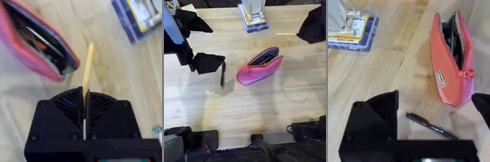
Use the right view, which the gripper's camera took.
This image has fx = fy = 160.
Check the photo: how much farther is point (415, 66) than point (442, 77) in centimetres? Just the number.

6.7

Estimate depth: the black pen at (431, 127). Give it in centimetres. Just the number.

38.3

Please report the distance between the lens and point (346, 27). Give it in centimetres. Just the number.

47.3

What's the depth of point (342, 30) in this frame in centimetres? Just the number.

46.1

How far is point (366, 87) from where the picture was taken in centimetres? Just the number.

44.2

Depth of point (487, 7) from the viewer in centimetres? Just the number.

50.8

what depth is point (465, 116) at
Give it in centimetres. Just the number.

39.3

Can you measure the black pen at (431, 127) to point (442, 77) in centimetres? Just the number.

12.0

